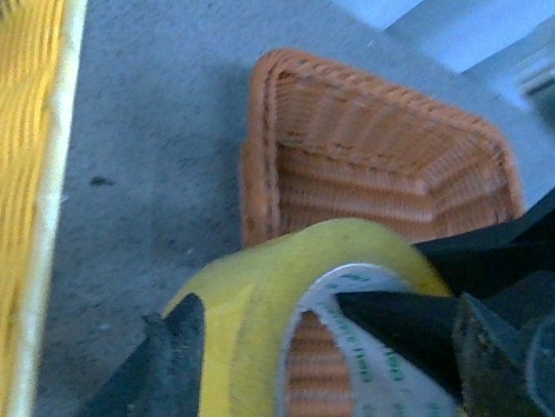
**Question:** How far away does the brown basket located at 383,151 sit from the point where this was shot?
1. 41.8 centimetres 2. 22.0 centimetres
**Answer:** 1

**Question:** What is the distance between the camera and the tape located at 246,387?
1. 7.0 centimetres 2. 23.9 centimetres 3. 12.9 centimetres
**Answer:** 3

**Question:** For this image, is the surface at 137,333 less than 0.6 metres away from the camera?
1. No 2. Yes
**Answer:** 2

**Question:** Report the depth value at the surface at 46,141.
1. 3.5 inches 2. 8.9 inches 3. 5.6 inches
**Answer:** 2

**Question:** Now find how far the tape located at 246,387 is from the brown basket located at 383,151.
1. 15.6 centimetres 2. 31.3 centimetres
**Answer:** 2

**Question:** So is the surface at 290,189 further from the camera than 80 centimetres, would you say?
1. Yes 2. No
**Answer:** 2

